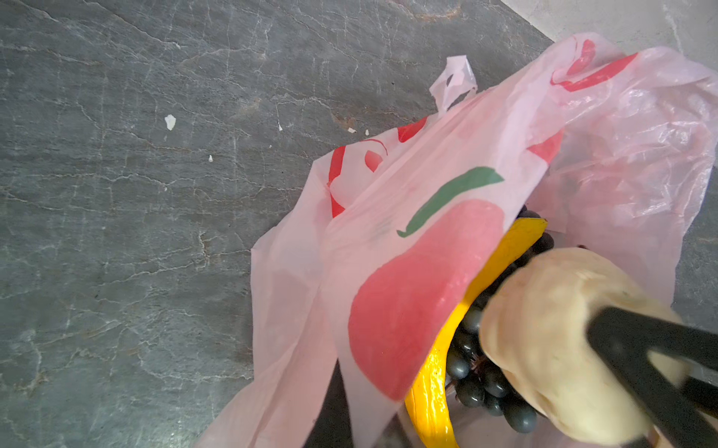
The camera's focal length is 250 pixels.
Query: Does the gap between the lens and the spot at pixel (614, 292) exceed 0.2 m?
Result: no
Query: Depth check: which is nearer the camera, the spot at pixel (653, 74) or the spot at pixel (379, 48)?
Result: the spot at pixel (653, 74)
Query: Work out how far the spot at pixel (494, 357) is from the camera's viewpoint. Measure in metres.
Result: around 0.151 m
Query: What's the distance from my viewpoint to the spot at pixel (141, 234) in metres?
Result: around 0.152 m
Query: The spot at pixel (60, 431) is how far from the camera in metres?
Result: around 0.125 m
Query: Find the distance between the spot at pixel (145, 303) and the camera. Measure in metres.
Result: around 0.145 m
